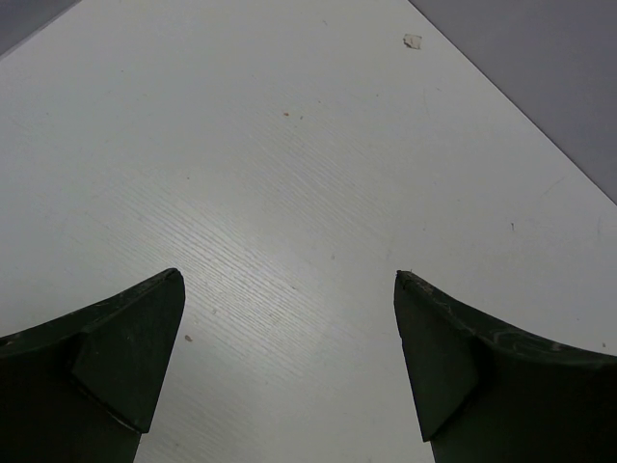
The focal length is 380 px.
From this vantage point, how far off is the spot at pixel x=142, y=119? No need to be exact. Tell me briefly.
In this image, the depth of the spot at pixel x=142, y=119 is roughly 0.33 meters.
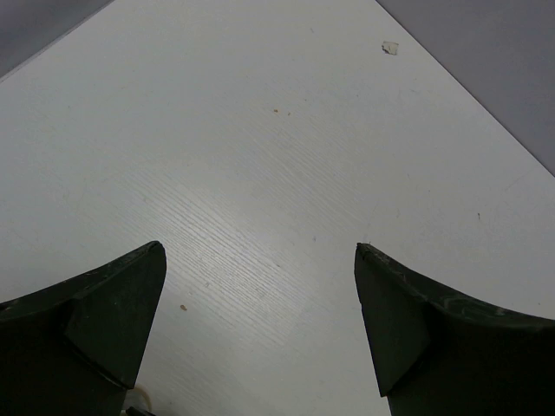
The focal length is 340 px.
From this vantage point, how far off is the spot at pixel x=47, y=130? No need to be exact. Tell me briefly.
In this image, the depth of the spot at pixel x=47, y=130 is roughly 0.31 meters.
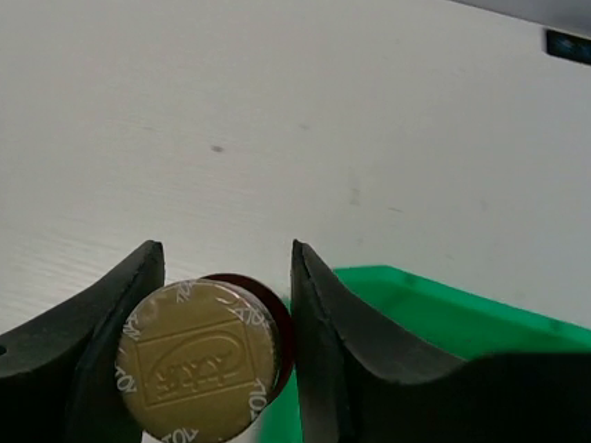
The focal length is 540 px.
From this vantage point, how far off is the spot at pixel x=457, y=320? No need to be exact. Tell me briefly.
In this image, the depth of the spot at pixel x=457, y=320 is roughly 0.34 meters.
